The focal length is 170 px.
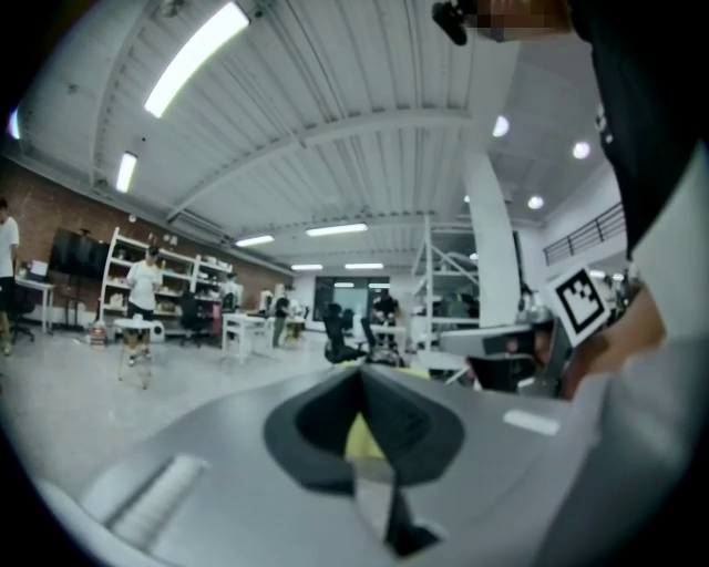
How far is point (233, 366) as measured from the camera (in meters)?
2.15

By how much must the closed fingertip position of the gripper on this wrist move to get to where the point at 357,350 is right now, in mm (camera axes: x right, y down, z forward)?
(-7, 861, 2088)

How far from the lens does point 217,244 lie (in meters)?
3.75

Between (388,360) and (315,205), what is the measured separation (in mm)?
2819

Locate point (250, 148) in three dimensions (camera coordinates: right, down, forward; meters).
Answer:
(-1.323, -1.689, 1.527)

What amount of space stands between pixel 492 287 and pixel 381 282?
4.50 meters

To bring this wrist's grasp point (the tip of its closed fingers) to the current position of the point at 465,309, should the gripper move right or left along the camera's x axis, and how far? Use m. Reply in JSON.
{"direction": "right", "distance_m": 0.987}

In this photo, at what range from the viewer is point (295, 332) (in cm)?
379.5

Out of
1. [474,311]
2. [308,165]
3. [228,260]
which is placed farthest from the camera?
[228,260]

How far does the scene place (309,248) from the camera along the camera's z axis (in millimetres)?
5113

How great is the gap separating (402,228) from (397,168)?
1708 millimetres

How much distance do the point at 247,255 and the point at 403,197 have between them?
467.6cm

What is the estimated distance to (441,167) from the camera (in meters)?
1.78

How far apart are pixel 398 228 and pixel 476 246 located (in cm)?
247.5

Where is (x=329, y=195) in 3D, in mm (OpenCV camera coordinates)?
(-393, -1265, 2192)

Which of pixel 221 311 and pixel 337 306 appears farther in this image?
pixel 221 311

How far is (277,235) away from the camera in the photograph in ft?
12.13

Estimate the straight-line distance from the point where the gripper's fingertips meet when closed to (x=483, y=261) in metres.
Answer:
1.49

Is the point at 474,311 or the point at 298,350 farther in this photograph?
the point at 298,350

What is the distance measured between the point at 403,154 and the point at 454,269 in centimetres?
148.8

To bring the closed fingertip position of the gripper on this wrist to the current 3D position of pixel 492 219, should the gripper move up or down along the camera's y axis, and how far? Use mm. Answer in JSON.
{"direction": "up", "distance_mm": 581}

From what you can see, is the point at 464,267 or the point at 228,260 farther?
the point at 228,260

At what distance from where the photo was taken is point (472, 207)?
4.292 ft

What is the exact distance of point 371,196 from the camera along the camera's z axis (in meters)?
2.56

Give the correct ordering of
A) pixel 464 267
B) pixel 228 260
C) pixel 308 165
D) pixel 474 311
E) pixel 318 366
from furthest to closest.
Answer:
pixel 228 260 > pixel 318 366 > pixel 308 165 > pixel 464 267 > pixel 474 311

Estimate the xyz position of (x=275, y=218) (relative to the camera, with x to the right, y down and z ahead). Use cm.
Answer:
(-178.8, -143.3, 329.3)

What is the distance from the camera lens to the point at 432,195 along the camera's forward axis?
2344 millimetres
